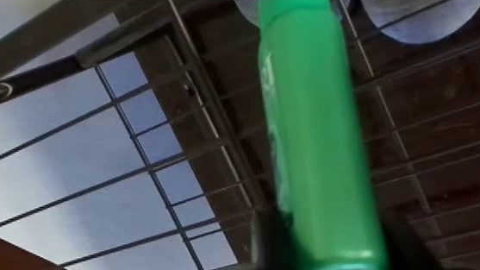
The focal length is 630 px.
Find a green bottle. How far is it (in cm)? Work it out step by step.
Pixel: (322, 180)
Edges: (272, 151), (359, 134)
Size in pixels = √((359 − 272)² + (151 − 134)²) = 89 px
Actual size ≈ 2.4 cm
Depth = focal length × actual size ÷ size in pixels = 630 × 2.4 ÷ 89 = 17.0 cm
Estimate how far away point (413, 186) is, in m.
0.559
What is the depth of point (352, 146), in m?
0.166
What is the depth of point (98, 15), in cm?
23.9
